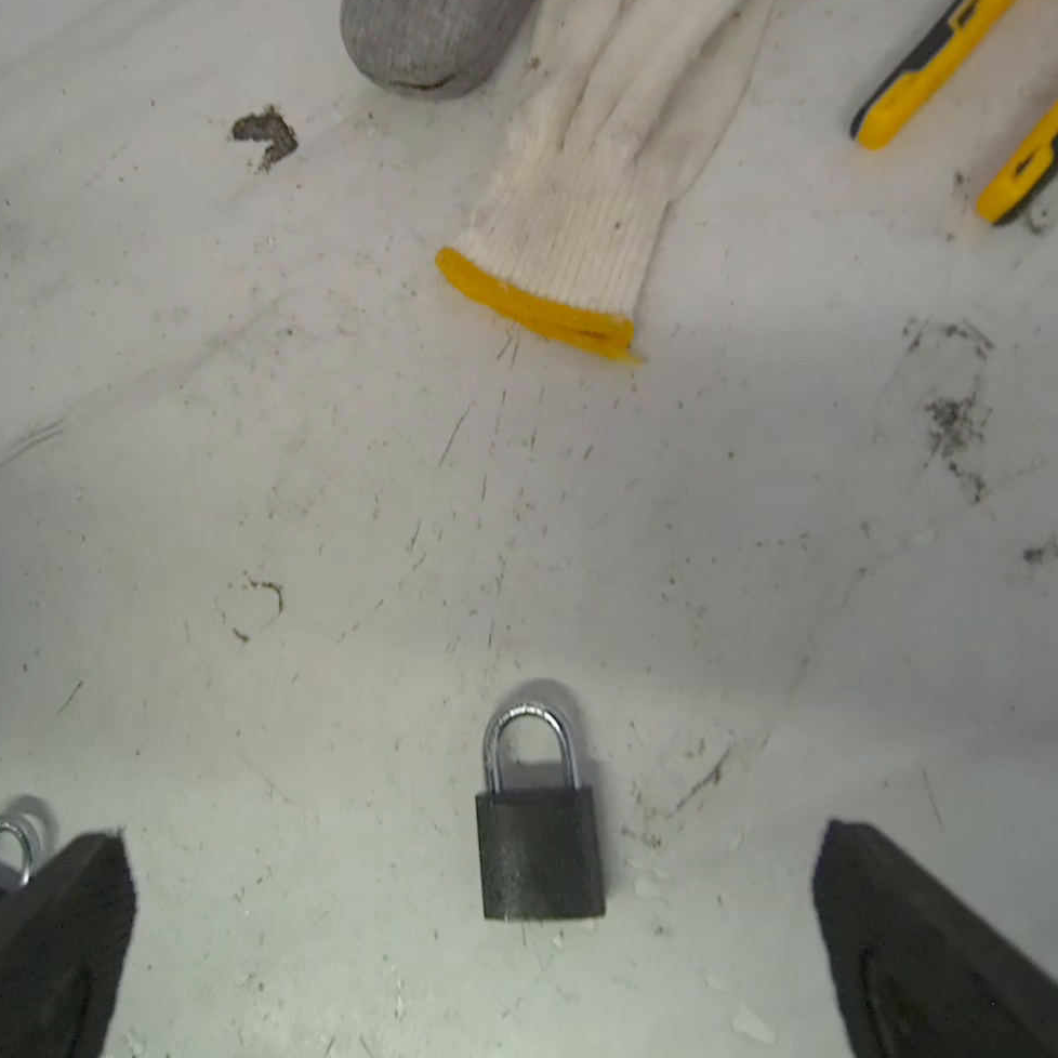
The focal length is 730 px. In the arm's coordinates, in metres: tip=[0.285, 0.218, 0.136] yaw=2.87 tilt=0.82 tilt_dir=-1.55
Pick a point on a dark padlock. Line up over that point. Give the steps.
Dark padlock: at (539, 841)
Where the gripper would land: (585, 775)
Error right in the image ≈ -0.011 m
Error up in the image ≈ -0.015 m
Image right, in the arm's axes = (cos(yaw), sin(yaw)) = (cos(2.87), sin(2.87)) = (-0.963, 0.268)
Image up, in the arm's axes = (-sin(yaw), cos(yaw)) = (-0.268, -0.963)
Move = error right × image right + error up × image up = -0.011 × (-0.963, 0.268) + (-0.015) × (-0.268, -0.963) = (0.015, 0.011) m
New position = tip + move = (0.285, 0.218) + (0.015, 0.011) = (0.300, 0.229) m
Distance to move = √(0.015² + 0.011²) = 0.019 m
Already lined up (within 0.02 m)? 0.019 < 0.02, so yes
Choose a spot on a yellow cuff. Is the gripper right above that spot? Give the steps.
Yellow cuff: at (597, 331)
Where the gripper would land: (585, 775)
Error right in the image ≈ 0.012 m
Error up in the image ≈ 0.117 m
Image right, in the arm's axes = (cos(yaw), sin(yaw)) = (cos(2.87), sin(2.87)) = (-0.963, 0.268)
Image up, in the arm's axes = (-sin(yaw), cos(yaw)) = (-0.268, -0.963)
Move = error right × image right + error up × image up = 0.012 × (-0.963, 0.268) + 0.117 × (-0.268, -0.963) = (-0.043, -0.109) m
New position = tip + move = (0.285, 0.218) + (-0.043, -0.109) = (0.242, 0.109) m
Distance to move = √((-0.043)² + (-0.109)²) = 0.117 m
Lined up (within 0.02 m)? 0.117 ≥ 0.02, so no
